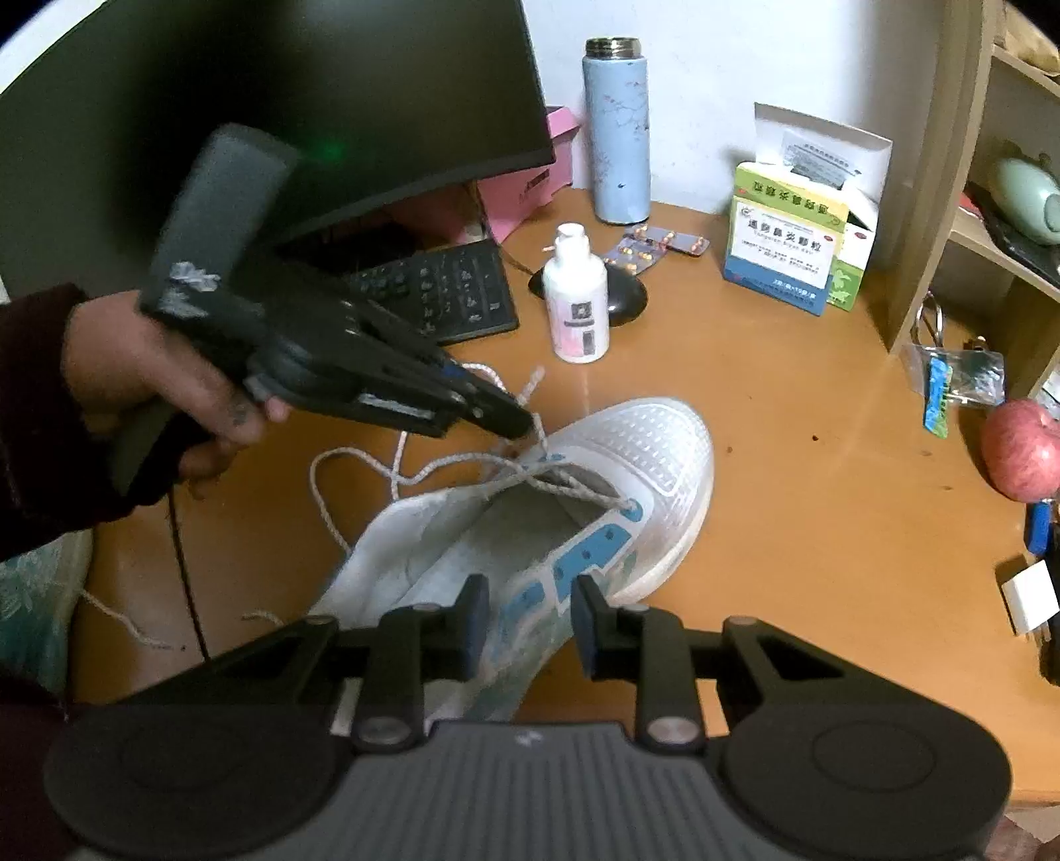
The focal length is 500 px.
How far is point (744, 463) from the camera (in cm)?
31.1
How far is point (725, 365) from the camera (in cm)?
36.3
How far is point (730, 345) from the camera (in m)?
0.37
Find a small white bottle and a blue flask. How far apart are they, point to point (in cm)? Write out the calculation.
Small white bottle: pixel (576, 276), depth ≈ 32.0 cm
Blue flask: pixel (616, 70), depth ≈ 35.1 cm
Difference in the image plane ≈ 25.1 cm
Depth difference = 35.1 - 32.0 = 3.1 cm
Total distance = sqrt(difference in the image plane^2 + depth difference^2) = sqrt(25.1^2 + 3.1^2) = 25.3 cm
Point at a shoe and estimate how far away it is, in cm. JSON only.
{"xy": [609, 497], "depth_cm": 23.4}
